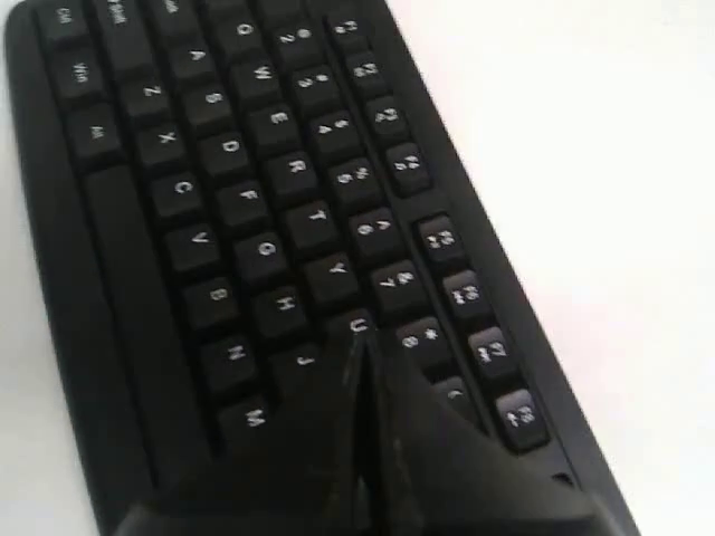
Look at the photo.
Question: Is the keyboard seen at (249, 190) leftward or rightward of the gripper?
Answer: left

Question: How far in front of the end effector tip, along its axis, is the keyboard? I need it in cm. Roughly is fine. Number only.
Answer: 7

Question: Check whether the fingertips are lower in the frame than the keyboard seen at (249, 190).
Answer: yes

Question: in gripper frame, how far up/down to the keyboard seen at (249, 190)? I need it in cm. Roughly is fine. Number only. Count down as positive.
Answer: -3

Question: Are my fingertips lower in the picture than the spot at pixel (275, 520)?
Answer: no

